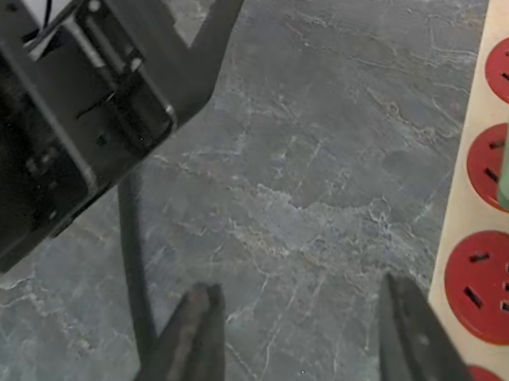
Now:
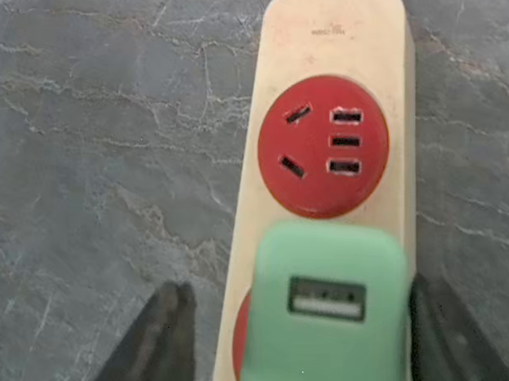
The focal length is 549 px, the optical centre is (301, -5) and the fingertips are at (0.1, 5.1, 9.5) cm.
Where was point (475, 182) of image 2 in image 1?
out of view
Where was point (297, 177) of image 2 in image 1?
out of view
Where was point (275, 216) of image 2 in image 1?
[496, 104]
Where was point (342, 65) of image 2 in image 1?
out of view
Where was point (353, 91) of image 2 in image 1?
out of view
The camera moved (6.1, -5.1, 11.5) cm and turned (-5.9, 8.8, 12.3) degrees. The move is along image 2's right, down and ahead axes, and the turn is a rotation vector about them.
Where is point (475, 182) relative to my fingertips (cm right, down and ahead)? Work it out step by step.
In image 1: out of view, so can't triangulate
Estimated depth: about 16.3 cm
Right of the camera: about 5.2 cm
Down from the camera: about 5.2 cm
From the fingertips = (right, down, depth) - fingertips = (5.2, 5.2, 16.3) - (0.1, 5.1, 9.5) = (5.1, 0.1, 6.8) cm
If I closed now, would that point be between the fingertips? no
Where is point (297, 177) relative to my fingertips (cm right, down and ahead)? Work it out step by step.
In image 1: out of view, so can't triangulate
Estimated depth: about 14.7 cm
Right of the camera: about -0.1 cm
Down from the camera: about 4.6 cm
From the fingertips = (right, down, depth) - fingertips = (-0.1, 4.6, 14.7) - (0.1, 5.1, 9.5) = (-0.2, -0.5, 5.2) cm
If I closed now, would that point be between the fingertips? no
